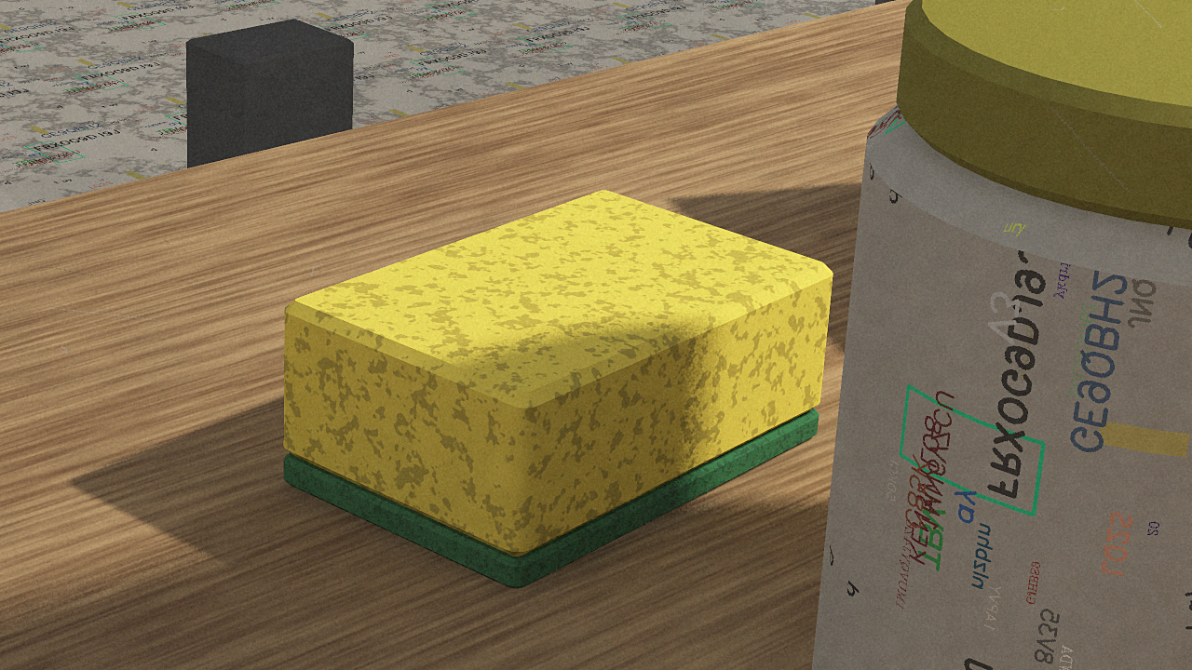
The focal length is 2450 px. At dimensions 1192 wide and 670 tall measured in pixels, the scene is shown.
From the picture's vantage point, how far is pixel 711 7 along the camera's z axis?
14.110 ft

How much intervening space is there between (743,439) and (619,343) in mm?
47

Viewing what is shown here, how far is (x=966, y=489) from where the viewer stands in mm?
308

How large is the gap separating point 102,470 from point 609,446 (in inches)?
4.02

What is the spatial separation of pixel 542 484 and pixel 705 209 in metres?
0.207

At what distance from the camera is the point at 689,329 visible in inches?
18.07

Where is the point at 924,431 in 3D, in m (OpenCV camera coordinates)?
(0.042, 0.012, 0.312)

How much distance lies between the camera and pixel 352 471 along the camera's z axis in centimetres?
45.9

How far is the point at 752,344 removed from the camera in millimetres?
476

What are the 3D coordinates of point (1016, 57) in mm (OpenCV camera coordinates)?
(51, -34, 298)

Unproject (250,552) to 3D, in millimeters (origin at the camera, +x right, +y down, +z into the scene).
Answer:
(-63, 40, 448)

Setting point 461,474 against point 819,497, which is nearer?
point 461,474

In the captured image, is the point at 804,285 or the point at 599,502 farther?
the point at 804,285

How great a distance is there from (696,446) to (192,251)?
167 mm

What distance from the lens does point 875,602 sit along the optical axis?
327 mm

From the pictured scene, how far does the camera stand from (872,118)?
708 millimetres

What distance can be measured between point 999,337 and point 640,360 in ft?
0.506

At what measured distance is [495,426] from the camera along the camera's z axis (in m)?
0.430

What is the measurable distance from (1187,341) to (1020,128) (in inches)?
1.26

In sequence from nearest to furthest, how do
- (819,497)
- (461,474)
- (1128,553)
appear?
(1128,553), (461,474), (819,497)

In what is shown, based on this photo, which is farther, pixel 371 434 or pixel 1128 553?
pixel 371 434

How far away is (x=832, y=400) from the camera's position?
1.720ft

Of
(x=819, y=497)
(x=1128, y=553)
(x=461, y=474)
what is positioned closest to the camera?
(x=1128, y=553)
